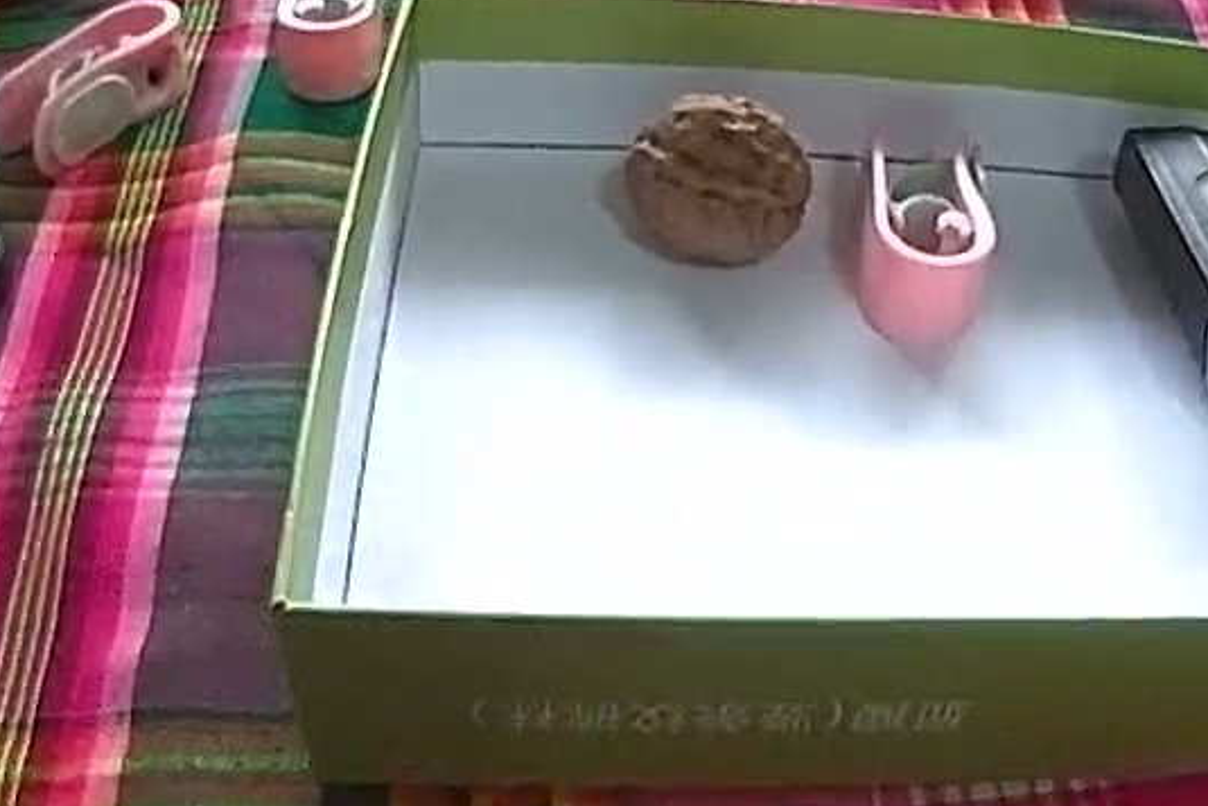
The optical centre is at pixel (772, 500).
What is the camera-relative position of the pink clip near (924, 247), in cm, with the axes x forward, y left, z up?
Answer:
(24.5, -2.6, 4.9)
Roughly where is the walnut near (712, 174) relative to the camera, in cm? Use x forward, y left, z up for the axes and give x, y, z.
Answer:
(22.7, 1.2, 5.8)
